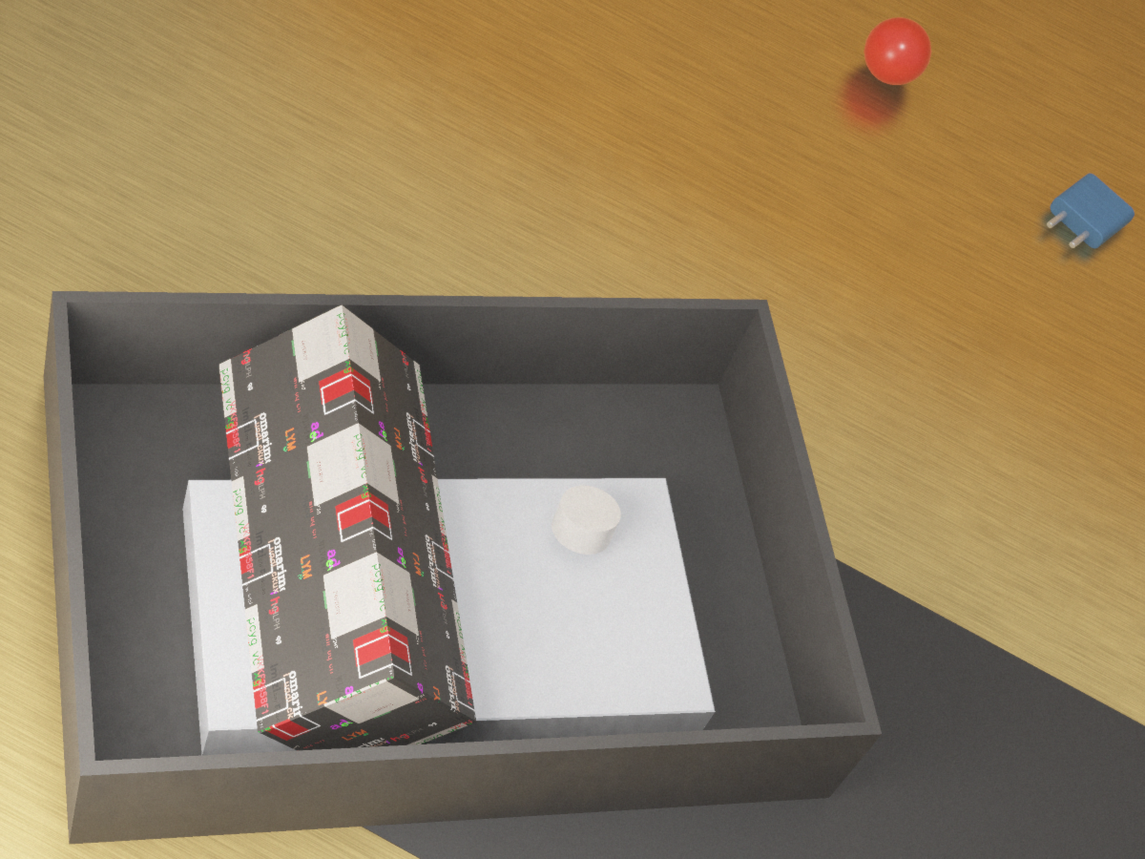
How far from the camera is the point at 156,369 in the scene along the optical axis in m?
1.155

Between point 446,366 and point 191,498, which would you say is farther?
point 446,366

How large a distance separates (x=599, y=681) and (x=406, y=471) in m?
0.142

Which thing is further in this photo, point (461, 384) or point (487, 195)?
point (487, 195)

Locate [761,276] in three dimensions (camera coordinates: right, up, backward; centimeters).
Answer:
(11.3, 9.1, -131.9)

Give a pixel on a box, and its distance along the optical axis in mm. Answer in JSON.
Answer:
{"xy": [343, 541], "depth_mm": 1035}

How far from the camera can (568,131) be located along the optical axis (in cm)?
134.5

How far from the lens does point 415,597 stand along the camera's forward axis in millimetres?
1040

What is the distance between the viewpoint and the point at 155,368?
115.4cm

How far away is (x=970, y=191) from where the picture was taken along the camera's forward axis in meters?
1.403

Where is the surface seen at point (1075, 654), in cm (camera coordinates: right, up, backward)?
(27.8, -12.4, -122.4)

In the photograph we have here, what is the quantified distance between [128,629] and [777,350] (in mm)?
371

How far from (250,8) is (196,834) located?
53.4 cm

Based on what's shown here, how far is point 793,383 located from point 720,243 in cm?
10.3

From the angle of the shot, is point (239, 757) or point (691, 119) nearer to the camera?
point (239, 757)

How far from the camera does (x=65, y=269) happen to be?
119.7 centimetres

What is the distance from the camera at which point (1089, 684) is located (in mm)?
1215

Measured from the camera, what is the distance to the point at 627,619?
112.4 cm
